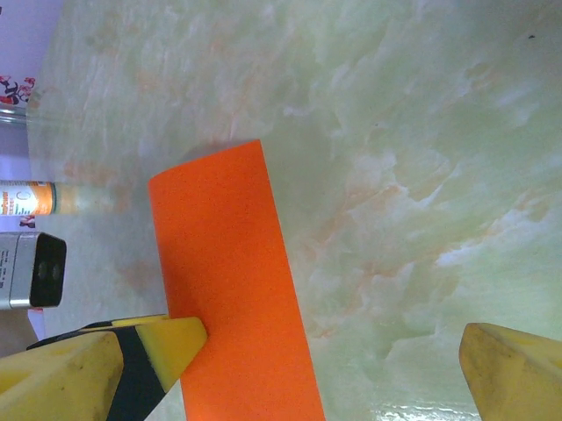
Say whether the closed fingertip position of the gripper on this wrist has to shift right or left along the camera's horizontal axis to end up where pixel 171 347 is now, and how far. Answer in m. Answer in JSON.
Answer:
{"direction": "left", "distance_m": 0.059}

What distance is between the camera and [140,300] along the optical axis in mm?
321

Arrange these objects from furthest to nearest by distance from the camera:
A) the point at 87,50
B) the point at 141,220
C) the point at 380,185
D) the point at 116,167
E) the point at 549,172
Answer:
the point at 87,50, the point at 116,167, the point at 141,220, the point at 380,185, the point at 549,172

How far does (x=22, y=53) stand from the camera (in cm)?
58.7

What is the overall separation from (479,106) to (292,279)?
118mm

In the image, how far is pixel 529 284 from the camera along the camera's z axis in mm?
113

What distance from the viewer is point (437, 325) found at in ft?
0.438

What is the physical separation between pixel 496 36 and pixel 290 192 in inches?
4.36

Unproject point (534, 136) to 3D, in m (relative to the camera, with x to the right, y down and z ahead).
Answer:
(0.082, -0.025, 0.111)

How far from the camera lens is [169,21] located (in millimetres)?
274

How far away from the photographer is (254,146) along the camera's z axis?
0.204 m

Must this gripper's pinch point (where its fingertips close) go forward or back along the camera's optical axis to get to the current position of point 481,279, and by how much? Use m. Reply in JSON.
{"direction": "forward", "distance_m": 0.029}

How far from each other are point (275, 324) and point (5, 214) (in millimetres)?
506

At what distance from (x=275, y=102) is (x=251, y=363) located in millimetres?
150

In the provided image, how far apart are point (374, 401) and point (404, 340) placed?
3.4cm

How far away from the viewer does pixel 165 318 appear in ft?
0.812

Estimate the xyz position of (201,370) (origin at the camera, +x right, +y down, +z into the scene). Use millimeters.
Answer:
(-51, 100, 213)

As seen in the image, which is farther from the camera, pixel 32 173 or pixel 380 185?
pixel 32 173

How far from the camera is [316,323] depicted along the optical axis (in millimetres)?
175

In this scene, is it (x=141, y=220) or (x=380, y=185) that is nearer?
(x=380, y=185)

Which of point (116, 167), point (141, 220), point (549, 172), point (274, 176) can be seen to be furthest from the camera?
point (116, 167)

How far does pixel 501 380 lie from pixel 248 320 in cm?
14.3

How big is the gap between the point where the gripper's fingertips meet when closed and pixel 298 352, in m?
0.097

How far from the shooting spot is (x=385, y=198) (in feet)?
0.485

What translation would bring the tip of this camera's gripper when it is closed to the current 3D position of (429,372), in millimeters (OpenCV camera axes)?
(57, 28, 43)

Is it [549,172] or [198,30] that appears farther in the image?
[198,30]

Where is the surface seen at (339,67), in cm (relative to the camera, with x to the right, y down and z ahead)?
(2.7, -6.9, 16.3)
